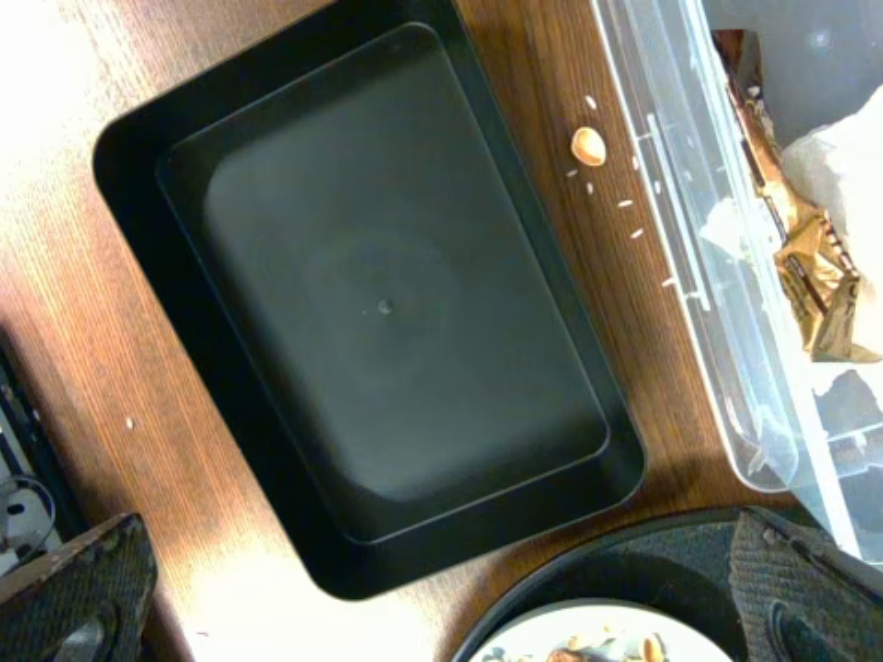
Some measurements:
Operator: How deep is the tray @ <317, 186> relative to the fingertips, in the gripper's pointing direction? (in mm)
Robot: About 245 millimeters, forward only.
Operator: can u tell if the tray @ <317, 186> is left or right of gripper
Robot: Left, no doubt.
